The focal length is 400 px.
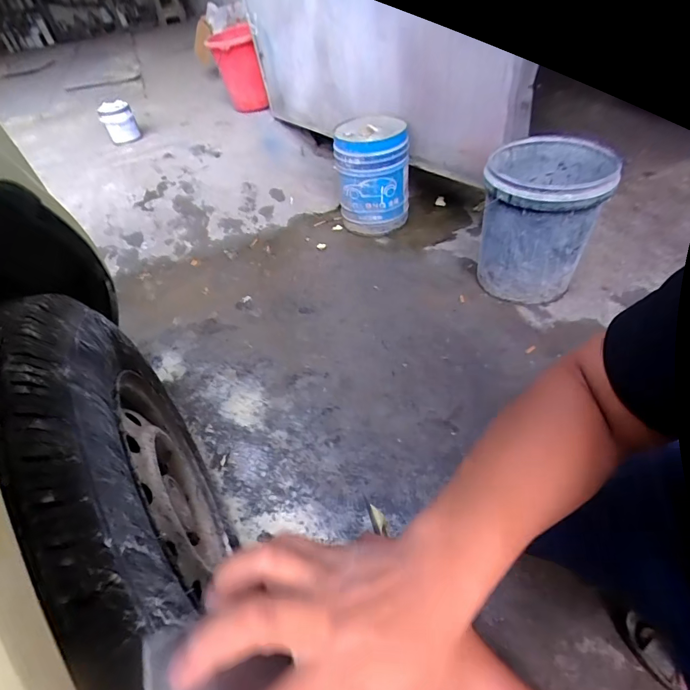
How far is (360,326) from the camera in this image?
1198mm

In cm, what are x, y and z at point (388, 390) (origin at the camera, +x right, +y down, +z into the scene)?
(11.0, 11.7, 100.9)

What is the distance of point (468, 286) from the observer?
1266 mm

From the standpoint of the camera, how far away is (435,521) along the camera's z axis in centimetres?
25.2

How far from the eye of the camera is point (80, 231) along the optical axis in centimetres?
55.2

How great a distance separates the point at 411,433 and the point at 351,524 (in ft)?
0.806

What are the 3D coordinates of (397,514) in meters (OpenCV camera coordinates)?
(0.105, 0.340, 0.794)

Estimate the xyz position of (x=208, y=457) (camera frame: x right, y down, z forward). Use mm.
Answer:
(-320, 263, 929)

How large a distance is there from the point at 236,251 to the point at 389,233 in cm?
60.9

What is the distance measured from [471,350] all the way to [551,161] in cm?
61.0

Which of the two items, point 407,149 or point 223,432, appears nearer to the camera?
point 223,432

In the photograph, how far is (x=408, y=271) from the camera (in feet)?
4.543

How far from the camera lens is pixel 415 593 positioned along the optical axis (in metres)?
0.218

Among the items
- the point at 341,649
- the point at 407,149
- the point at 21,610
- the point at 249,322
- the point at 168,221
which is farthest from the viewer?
the point at 168,221

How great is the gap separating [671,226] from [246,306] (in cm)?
146.9

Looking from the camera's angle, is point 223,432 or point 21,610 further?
point 223,432

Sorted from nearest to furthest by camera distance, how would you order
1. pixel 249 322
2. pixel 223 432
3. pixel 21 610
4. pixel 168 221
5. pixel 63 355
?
pixel 21 610 < pixel 63 355 < pixel 223 432 < pixel 249 322 < pixel 168 221

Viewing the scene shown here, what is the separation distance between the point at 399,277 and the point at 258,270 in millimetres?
518

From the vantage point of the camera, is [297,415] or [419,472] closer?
[419,472]

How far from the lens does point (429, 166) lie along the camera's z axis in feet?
4.851

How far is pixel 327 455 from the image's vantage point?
2.954 ft

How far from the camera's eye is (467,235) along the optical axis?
1495 mm

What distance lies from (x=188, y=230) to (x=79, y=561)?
1644 millimetres
